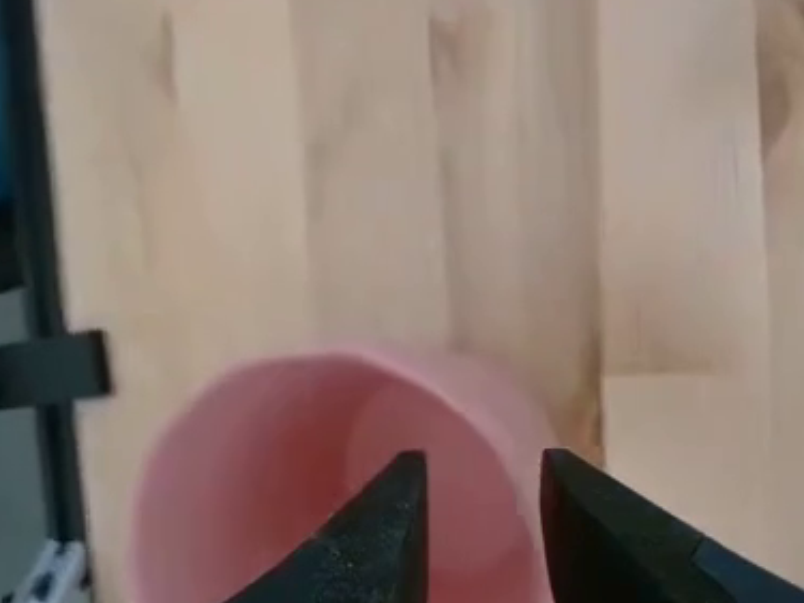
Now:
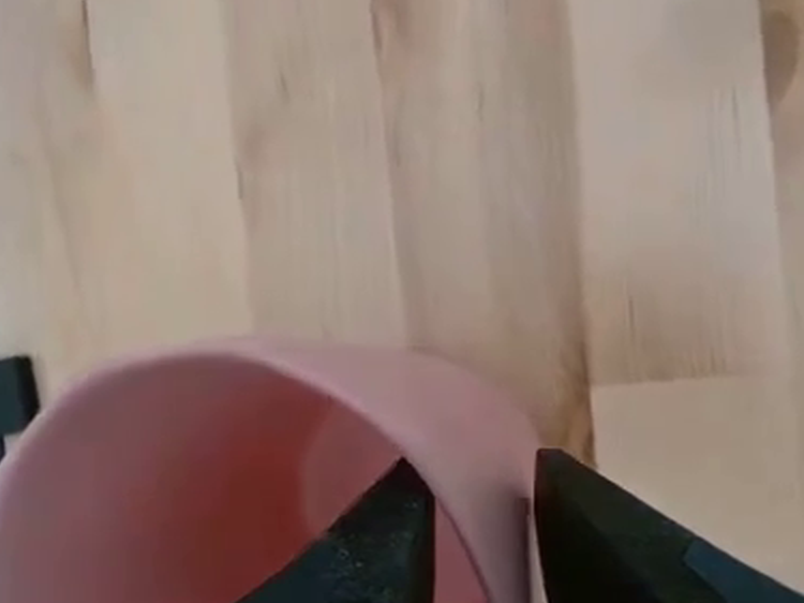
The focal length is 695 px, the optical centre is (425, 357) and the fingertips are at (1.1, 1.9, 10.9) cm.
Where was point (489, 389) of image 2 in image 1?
[516, 376]
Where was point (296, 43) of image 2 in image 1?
[360, 74]
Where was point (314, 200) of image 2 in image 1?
[371, 208]
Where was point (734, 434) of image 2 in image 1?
[719, 421]
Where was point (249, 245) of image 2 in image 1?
[311, 243]
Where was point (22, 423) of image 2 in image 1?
[94, 390]
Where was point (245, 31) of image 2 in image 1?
[315, 59]
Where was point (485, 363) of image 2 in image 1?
[515, 351]
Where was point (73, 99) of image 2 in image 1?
[155, 106]
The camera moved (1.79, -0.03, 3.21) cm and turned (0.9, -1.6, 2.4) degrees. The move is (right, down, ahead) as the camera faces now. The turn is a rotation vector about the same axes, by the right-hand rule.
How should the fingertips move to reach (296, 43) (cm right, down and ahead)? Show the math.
In image 1: (360, 74)
Lens distortion: small
With the camera's turn undone = (360, 74) rotated by (-0.9, 1.6, -2.4) degrees = (368, 90)
Disparity in x = 368 - 296 = 72 px
Pixels from centre = 368 - 425 = -57 px
Depth = (focal length * move right - pixels from centre * move ahead) / disparity = (695 * 1.79 - (-57) * 3.21) / 72 = (1244.05 - (-182.97)) / 72 = 1427.02 / 72 = 19.8 cm
Right of the camera = (x - centre x) * depth / focal length = (296 - 425) * 19.8 / 695 = -3.7 cm
Down from the camera = (y - centre y) * depth / focal length = (43 - 357) * 19.8 / 695 = -8.9 cm
Offset = (right, down, depth) - fingertips = (-3.7, -8.9, 19.8) - (1.1, 1.9, 10.9) = (-4.8, -10.8, 8.9) cm
Between the fingers? no
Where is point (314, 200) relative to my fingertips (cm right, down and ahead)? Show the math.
In image 1: (371, 208)
Lens distortion: small
With the camera's turn undone = (371, 208) rotated by (-0.9, 1.6, -2.4) degrees = (385, 222)
Disparity in x = 385 - 314 = 71 px
Pixels from centre = 385 - 425 = -40 px
Depth = (focal length * move right - pixels from centre * move ahead) / disparity = (695 * 1.79 - (-40) * 3.21) / 71 = (1244.05 - (-128.4)) / 71 = 1372.45 / 71 = 19.3 cm
Right of the camera = (x - centre x) * depth / focal length = (314 - 425) * 19.3 / 695 = -3.1 cm
Down from the camera = (y - centre y) * depth / focal length = (200 - 357) * 19.3 / 695 = -4.4 cm
Offset = (right, down, depth) - fingertips = (-3.1, -4.4, 19.3) - (1.1, 1.9, 10.9) = (-4.2, -6.3, 8.4) cm
Between the fingers? no
